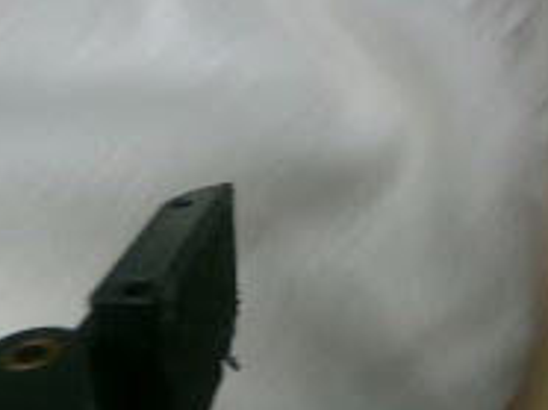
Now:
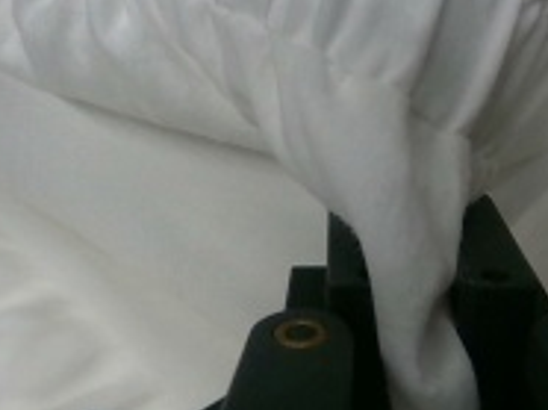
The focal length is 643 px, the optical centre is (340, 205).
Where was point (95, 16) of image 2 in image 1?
out of view
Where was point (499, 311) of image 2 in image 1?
on the gripper
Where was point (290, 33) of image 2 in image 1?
out of view
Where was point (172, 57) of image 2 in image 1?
out of view
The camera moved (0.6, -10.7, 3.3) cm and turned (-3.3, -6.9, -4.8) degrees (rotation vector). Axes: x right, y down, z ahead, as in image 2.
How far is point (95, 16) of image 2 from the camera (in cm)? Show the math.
In image 1: out of view, so can't triangulate
Depth by eye ~ 12.4 cm
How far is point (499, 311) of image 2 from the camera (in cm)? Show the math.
In image 1: it moves with the camera, so can't triangulate
Depth by eye ~ 7.7 cm
